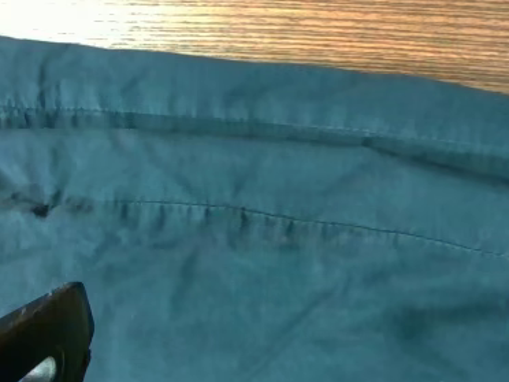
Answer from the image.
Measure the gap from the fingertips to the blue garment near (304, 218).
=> 3.4 in
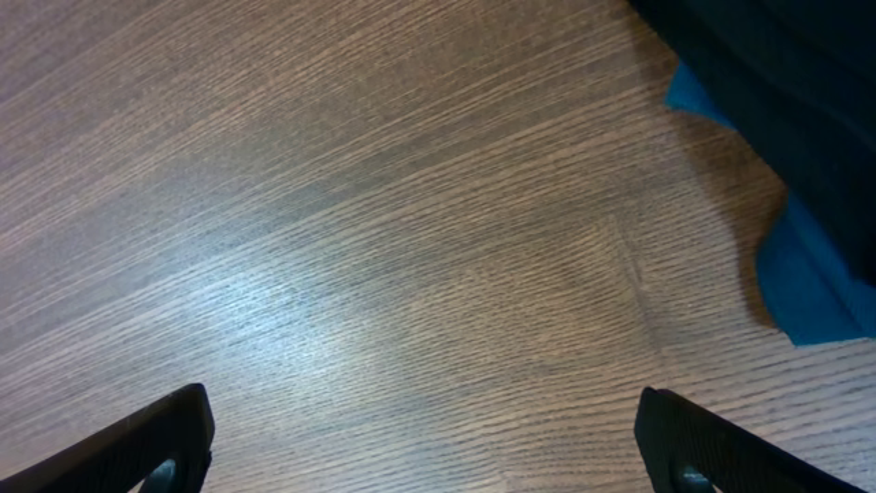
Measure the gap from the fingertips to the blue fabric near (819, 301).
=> 5.5 in
